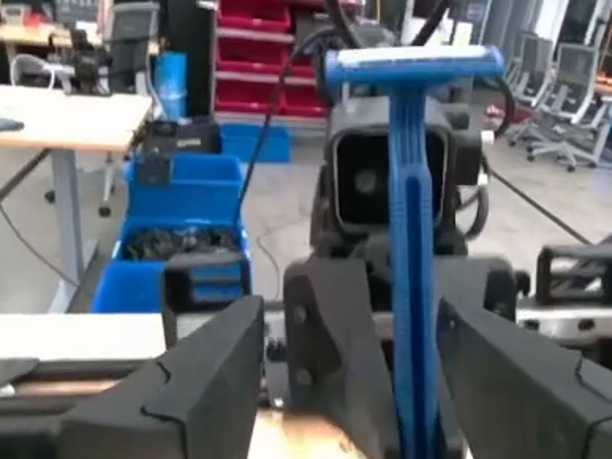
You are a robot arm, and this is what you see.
Input: Compute the depth of pixel (234,60) in camera coordinates.
1. 40.0 feet 2. 22.9 feet 3. 13.2 feet
Output: 3. 13.2 feet
Input: Can you tell how far the blue razor at pixel (411,182) is from the camera?
1. 0.4 feet 2. 1.4 feet 3. 0.7 feet
Output: 1. 0.4 feet
Input: If I'm looking through this camera, how far away is pixel (570,155)?
1. 22.6 feet 2. 10.6 feet 3. 7.2 feet 4. 15.5 feet
Output: 4. 15.5 feet
Input: How far would I have to move to get from pixel (217,192) to the blue razor at pixel (411,182) in a straight line?
1. 16.4 feet 2. 3.5 feet 3. 35.6 feet 4. 7.6 feet
Output: 4. 7.6 feet
Input: Tell me if pixel (582,133) is farther away than pixel (435,168).
1. Yes 2. No
Output: 1. Yes
Input: Pixel (120,209) vs pixel (217,192): is the first one farther from the camera?
1. No 2. Yes
Output: 2. Yes
Input: Pixel (570,155) and pixel (582,133): distance?
1. 0.6 feet 2. 0.2 feet 3. 1.0 feet 4. 0.4 feet
Output: 3. 1.0 feet
